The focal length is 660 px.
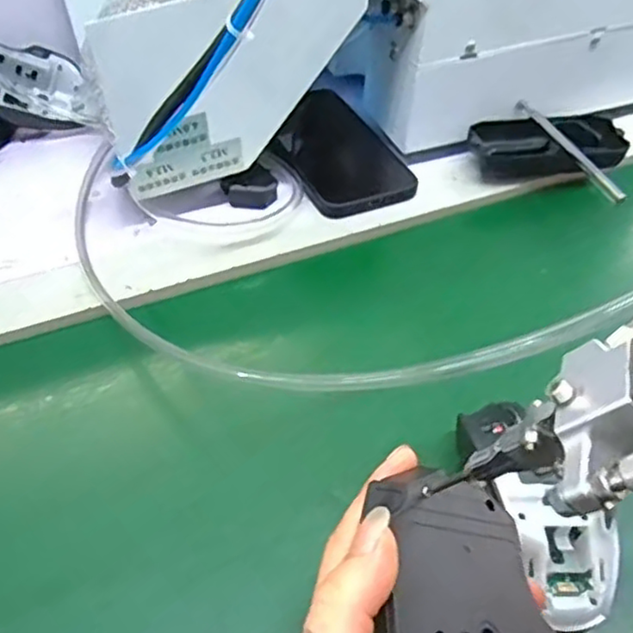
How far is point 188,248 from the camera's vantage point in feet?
1.552

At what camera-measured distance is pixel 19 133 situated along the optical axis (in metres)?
0.567

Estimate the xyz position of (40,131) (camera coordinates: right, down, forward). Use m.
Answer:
(-0.239, -0.160, 0.570)

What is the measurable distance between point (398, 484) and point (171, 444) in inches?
6.95

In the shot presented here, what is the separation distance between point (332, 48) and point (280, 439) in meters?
0.266

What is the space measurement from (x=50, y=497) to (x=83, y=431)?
4.7cm

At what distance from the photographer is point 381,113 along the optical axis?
0.562 metres

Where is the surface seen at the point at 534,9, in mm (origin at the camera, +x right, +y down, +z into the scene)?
(149, -211, 503)

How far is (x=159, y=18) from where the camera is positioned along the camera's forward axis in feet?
1.289

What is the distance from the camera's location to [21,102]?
55.7cm

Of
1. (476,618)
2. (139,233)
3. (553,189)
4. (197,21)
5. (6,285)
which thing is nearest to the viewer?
(476,618)

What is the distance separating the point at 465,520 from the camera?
23.9cm

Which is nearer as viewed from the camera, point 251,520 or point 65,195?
point 251,520

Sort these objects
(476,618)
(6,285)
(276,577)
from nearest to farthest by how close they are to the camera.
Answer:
(476,618), (276,577), (6,285)

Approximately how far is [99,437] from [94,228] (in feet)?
0.577

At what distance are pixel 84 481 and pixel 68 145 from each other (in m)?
0.309

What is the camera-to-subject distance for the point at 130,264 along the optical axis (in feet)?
1.496

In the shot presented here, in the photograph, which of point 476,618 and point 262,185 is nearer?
point 476,618

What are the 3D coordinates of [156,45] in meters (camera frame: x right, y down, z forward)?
(-0.096, -0.160, 0.403)

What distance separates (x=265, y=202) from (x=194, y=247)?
0.224ft

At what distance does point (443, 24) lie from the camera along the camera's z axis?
0.478 meters

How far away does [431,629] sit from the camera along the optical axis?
0.206m

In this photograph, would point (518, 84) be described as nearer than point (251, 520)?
No
